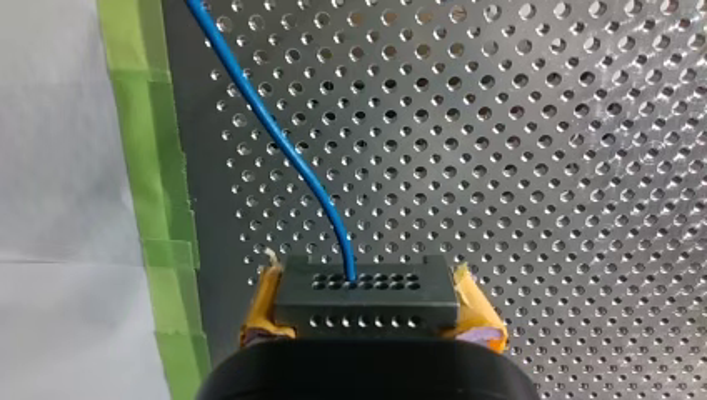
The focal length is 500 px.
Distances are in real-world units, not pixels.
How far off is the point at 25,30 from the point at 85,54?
0.039 meters

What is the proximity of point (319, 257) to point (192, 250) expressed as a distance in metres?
0.097

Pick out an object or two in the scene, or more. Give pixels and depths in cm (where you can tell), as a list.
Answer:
- black connector [367, 295]: 11.4 cm
- blue cable [275, 132]

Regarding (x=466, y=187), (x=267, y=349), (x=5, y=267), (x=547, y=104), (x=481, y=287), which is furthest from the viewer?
(x=5, y=267)

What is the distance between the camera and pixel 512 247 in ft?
1.209

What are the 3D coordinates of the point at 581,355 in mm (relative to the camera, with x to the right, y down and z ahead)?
(184, 116, 412)

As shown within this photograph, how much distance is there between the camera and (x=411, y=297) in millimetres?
113

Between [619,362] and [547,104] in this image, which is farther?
[619,362]

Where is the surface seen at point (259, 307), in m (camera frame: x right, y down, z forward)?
(-0.023, 0.022, 0.118)

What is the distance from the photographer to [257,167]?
13.73 inches

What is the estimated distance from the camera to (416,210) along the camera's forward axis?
1.175 ft

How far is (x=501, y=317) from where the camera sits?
398 millimetres

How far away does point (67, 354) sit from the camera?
1.467 ft

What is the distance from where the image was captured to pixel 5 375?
18.44 inches

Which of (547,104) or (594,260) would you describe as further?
(594,260)

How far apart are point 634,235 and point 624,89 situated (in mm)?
109

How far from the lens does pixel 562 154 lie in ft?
1.100

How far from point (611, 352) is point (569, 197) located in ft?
0.489
